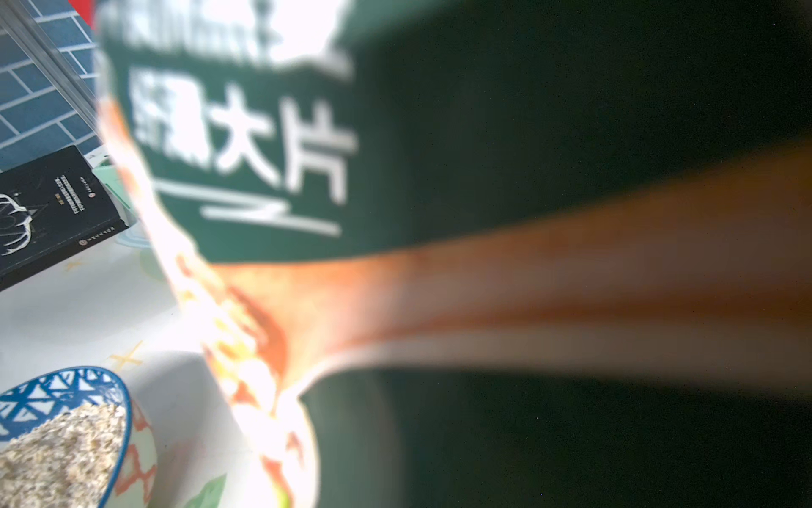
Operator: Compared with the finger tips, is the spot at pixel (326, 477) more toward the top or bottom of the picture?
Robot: bottom
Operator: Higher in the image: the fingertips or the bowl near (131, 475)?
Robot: the fingertips
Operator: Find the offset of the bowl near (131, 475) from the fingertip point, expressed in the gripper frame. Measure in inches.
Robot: 4.7 in left / 1.6 in down / 0.3 in forward
